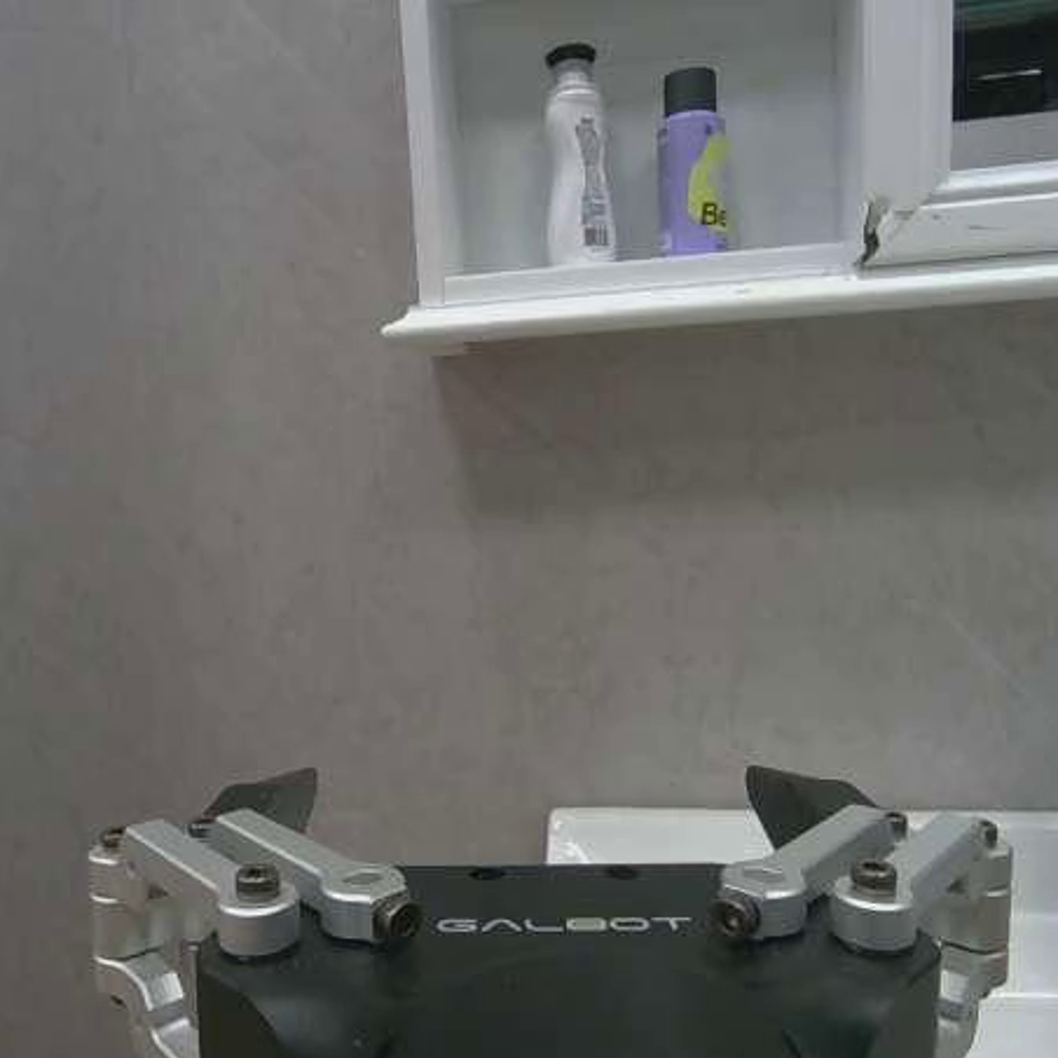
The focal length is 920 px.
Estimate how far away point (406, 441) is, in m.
0.713
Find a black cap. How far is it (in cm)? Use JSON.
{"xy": [686, 87], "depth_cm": 57.9}
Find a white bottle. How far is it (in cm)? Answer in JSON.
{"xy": [584, 232], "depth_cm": 59.8}
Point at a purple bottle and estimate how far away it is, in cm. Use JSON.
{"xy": [694, 134], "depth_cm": 57.6}
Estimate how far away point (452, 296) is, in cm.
59.4
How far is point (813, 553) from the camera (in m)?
0.670
